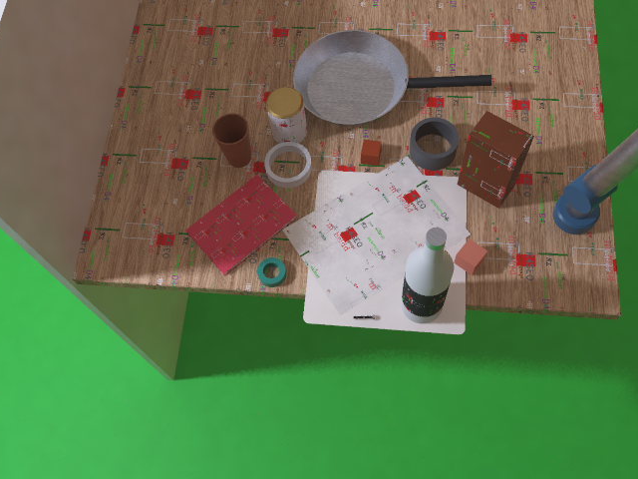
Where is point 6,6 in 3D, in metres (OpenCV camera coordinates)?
(-0.487, -0.363, 1.095)

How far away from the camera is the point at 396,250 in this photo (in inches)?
53.84

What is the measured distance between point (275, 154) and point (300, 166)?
0.188 feet

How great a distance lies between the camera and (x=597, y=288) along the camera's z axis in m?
1.32

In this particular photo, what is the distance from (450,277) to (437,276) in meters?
0.03

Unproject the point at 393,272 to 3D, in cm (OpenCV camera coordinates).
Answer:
(14.0, 6.3, 135.0)

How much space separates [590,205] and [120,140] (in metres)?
0.95

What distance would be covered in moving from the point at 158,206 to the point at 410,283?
1.864 feet

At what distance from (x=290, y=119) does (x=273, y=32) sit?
32.2 cm

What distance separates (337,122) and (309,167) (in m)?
0.11

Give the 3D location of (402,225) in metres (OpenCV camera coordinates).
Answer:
(0.161, -0.028, 1.389)

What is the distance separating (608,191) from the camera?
4.008ft

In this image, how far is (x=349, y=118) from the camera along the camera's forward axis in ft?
4.91

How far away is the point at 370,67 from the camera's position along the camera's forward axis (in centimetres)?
154.5

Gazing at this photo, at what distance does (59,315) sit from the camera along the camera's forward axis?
223.5cm

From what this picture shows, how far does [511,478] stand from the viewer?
1962 millimetres

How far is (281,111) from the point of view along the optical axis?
138.6 centimetres

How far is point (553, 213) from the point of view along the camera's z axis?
137.0 centimetres
